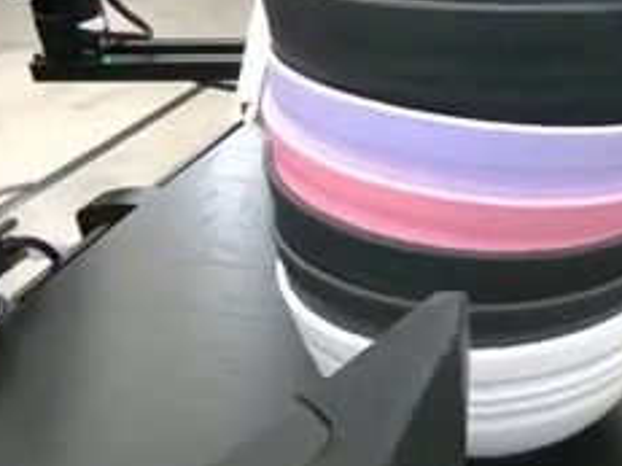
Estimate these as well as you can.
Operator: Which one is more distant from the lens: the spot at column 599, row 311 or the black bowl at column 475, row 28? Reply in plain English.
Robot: Between the black bowl at column 475, row 28 and the spot at column 599, row 311, the one that lies farther from the camera is the spot at column 599, row 311.
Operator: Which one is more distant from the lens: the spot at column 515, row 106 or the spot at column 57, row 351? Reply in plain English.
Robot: Between the spot at column 57, row 351 and the spot at column 515, row 106, the one that lies farther from the camera is the spot at column 57, row 351.
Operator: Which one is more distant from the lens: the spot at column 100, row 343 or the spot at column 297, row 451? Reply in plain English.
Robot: Between the spot at column 297, row 451 and the spot at column 100, row 343, the one that lies farther from the camera is the spot at column 100, row 343.
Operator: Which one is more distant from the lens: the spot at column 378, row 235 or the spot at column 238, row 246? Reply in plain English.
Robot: Between the spot at column 238, row 246 and the spot at column 378, row 235, the one that lies farther from the camera is the spot at column 238, row 246.
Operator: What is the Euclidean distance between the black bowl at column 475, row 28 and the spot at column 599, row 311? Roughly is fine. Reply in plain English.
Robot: The vector from the black bowl at column 475, row 28 to the spot at column 599, row 311 has a length of 95 mm.
